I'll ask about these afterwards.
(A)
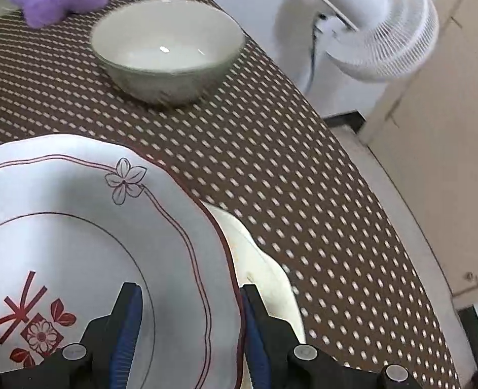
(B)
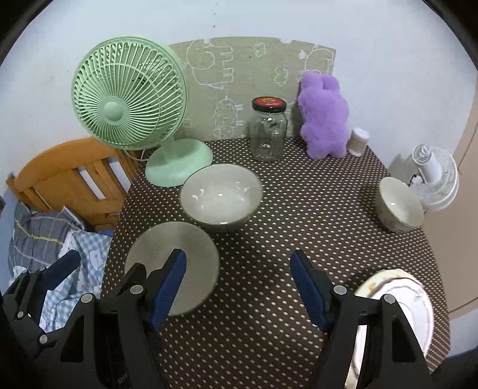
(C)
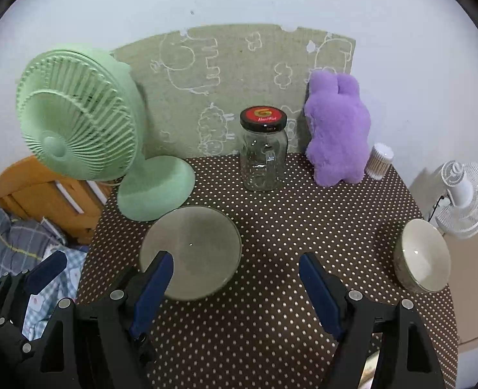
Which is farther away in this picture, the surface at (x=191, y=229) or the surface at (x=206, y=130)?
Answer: the surface at (x=206, y=130)
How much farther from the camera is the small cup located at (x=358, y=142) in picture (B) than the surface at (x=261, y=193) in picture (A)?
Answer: 159mm
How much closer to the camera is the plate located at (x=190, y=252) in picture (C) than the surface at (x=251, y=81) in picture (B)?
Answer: 137mm
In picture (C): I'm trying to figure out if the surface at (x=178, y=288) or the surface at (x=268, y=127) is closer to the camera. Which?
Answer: the surface at (x=178, y=288)
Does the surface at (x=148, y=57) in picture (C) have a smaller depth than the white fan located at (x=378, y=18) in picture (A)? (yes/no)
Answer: yes
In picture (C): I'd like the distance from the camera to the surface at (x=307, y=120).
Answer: 342mm
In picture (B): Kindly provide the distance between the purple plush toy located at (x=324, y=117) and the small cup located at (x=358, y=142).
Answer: 145mm
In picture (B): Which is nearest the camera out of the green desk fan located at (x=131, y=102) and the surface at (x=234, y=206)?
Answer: the green desk fan located at (x=131, y=102)
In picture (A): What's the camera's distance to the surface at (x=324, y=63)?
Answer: 945mm
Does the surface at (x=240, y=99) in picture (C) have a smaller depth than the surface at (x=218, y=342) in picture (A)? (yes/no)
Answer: no
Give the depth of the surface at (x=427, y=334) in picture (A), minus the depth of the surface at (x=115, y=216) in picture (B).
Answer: -479mm
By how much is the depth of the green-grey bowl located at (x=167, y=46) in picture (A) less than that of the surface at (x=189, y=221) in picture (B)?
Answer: 56mm
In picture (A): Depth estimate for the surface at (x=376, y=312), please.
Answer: 218mm
